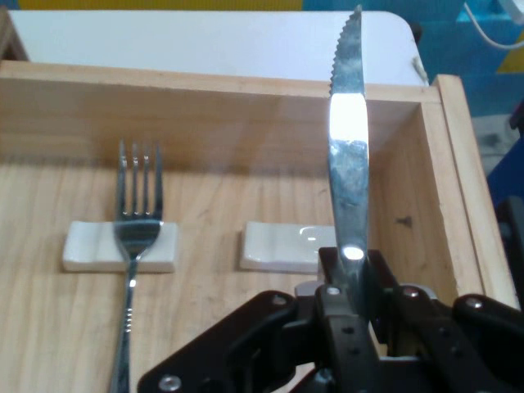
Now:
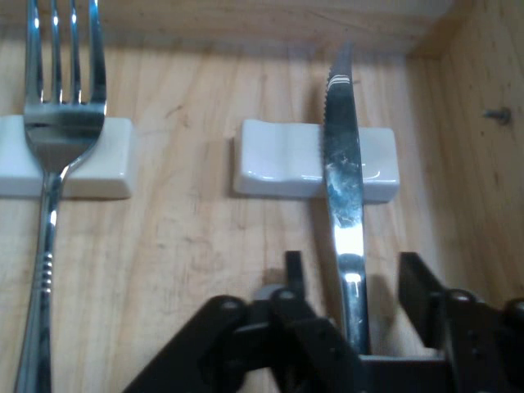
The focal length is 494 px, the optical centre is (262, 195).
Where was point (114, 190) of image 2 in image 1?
[166, 268]
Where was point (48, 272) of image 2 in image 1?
[128, 319]
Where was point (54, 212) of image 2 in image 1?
[132, 282]
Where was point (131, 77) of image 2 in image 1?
[176, 191]
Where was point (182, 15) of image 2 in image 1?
[210, 152]
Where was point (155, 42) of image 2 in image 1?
[192, 167]
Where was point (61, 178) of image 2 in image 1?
[136, 261]
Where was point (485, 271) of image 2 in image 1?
hidden
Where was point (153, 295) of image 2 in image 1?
[188, 334]
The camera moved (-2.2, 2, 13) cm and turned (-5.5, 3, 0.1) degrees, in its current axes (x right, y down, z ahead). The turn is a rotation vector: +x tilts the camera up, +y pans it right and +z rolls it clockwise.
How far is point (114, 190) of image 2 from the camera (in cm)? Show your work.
In image 1: (166, 268)
Lens distortion: small
With the camera's turn undone = (166, 268) rotated by (5.5, -3, -0.1) degrees = (140, 221)
Parallax in y = 221 − 190 = 31 px
Pixels from centre = 221 − 195 = 26 px
Depth = (focal length × move down − pixels from centre × move ahead) / parallax = (494 × 2 − 26 × 13) / 31 = (988 − 338) / 31 = 650 / 31 = 21.0 cm
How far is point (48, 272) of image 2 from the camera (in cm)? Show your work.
In image 1: (128, 319)
Lens distortion: small
With the camera's turn undone = (128, 319) rotated by (5.5, -3, -0.1) degrees = (103, 271)
Parallax in x = 103 − 48 = 55 px
Pixels from centre = 103 − 262 = -159 px
Depth = (focal length × move right − pixels from centre × move ahead) / parallax = (494 × (-2.2) − (-159) × 13) / 55 = (-1086.8 − (-2067)) / 55 = 980.2 / 55 = 17.8 cm
